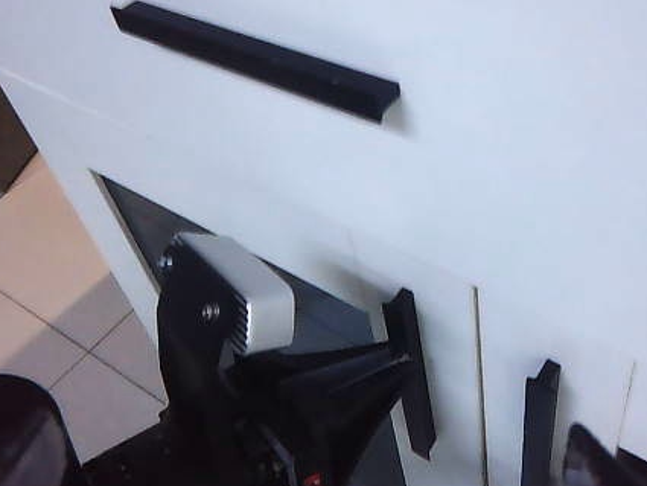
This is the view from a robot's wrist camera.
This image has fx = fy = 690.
How far back from the lens is the drawer handle located at (259, 61)? A rough figure will do.
Answer: About 27 cm.
